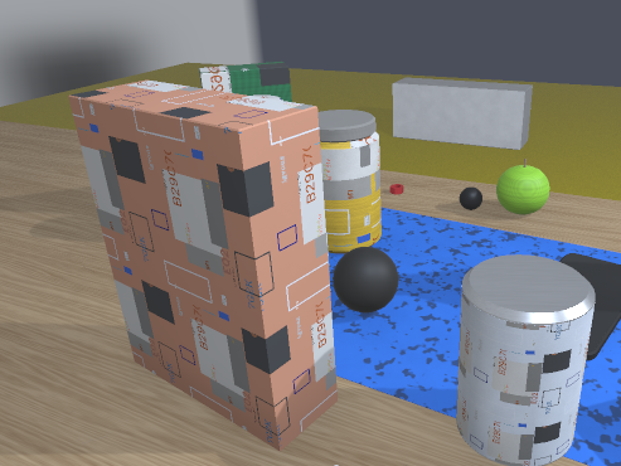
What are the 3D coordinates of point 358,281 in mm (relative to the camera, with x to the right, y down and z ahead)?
(39, 40, 477)

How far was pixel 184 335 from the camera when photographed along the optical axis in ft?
1.318

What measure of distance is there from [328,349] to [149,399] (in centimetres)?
14.1

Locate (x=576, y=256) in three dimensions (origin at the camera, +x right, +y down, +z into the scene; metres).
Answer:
(0.260, 0.023, 0.552)

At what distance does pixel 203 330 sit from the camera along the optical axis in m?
0.382

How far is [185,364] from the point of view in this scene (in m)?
0.416

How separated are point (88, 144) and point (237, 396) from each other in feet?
0.615

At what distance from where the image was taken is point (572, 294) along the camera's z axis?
1.013 feet

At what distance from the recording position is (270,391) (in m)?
0.354

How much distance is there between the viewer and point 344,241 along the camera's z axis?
60.0 centimetres

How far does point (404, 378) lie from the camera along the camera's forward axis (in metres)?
0.426

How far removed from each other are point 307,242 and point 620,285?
31.9 centimetres

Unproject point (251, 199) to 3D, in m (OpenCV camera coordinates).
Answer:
(-0.030, -0.017, 0.303)

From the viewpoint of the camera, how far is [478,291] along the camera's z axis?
31.9cm

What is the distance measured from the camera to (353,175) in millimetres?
572
